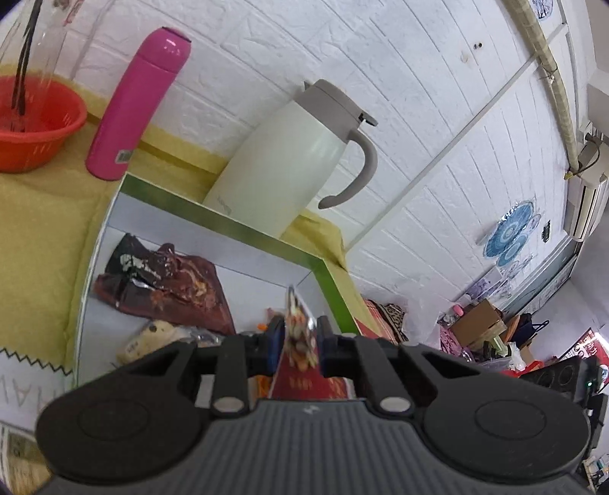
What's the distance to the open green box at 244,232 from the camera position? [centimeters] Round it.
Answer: 32
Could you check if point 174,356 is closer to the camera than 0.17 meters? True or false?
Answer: true
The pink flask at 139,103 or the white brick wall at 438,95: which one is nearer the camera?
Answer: pink flask
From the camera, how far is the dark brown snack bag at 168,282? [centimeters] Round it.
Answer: 24
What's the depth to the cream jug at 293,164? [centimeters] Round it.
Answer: 35
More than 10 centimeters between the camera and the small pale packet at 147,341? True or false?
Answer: true
